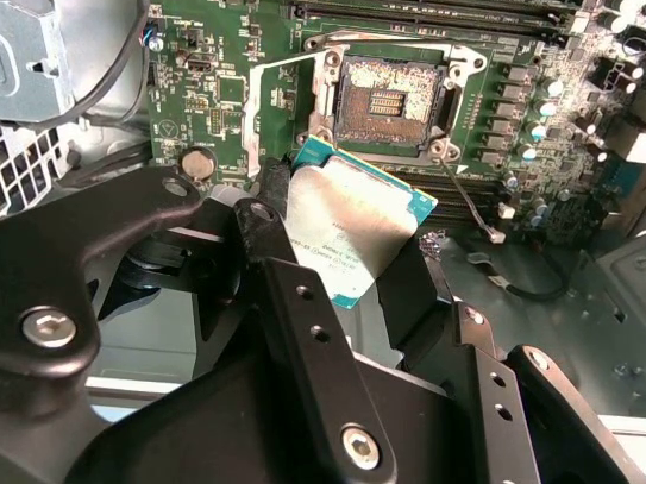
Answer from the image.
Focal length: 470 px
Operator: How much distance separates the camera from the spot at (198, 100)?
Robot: 28.1 cm
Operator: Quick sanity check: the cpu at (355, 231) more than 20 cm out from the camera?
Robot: no
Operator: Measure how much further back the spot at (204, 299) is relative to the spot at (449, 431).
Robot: 2.8 cm
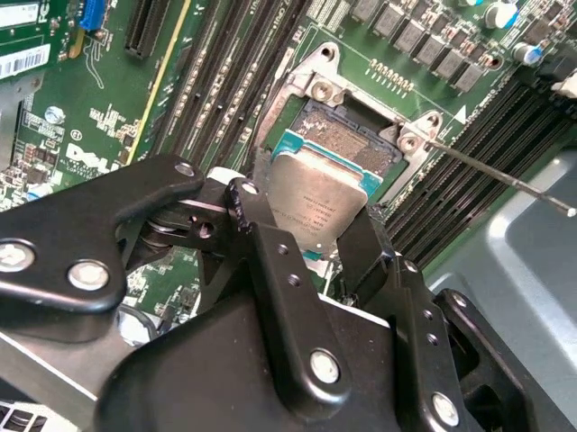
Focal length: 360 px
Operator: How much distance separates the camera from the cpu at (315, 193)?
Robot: 14.2 cm
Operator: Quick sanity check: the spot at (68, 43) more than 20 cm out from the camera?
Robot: no
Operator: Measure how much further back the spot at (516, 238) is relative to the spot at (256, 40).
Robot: 3.4 cm
